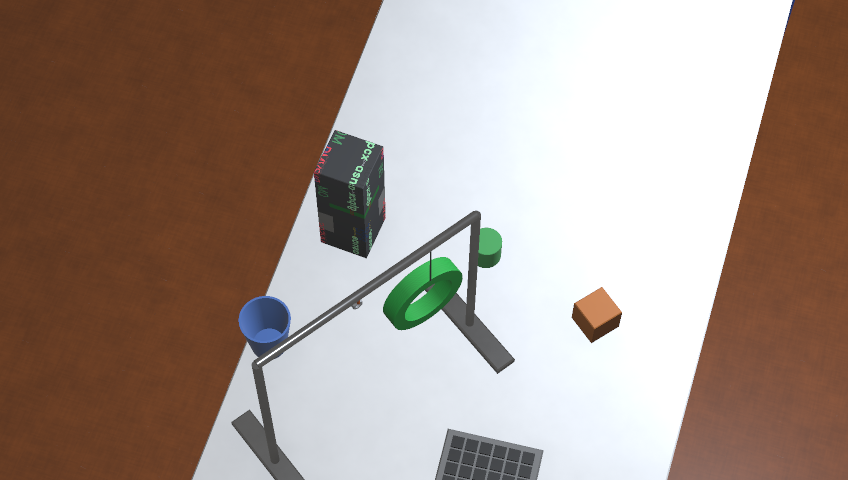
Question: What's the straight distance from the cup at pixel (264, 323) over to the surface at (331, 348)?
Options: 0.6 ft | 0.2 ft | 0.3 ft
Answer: 0.3 ft

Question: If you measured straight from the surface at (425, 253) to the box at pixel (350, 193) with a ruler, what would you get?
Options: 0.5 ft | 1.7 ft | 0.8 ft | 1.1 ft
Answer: 0.8 ft

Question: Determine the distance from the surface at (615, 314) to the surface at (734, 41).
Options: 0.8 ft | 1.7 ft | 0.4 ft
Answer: 1.7 ft

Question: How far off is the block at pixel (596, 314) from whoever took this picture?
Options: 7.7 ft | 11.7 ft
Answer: 7.7 ft

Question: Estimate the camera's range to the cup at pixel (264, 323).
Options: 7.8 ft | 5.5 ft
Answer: 7.8 ft

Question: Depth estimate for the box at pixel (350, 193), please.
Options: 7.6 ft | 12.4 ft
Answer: 7.6 ft

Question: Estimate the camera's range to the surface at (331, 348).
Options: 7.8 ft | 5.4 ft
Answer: 7.8 ft

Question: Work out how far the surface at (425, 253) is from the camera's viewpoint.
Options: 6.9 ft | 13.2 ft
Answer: 6.9 ft

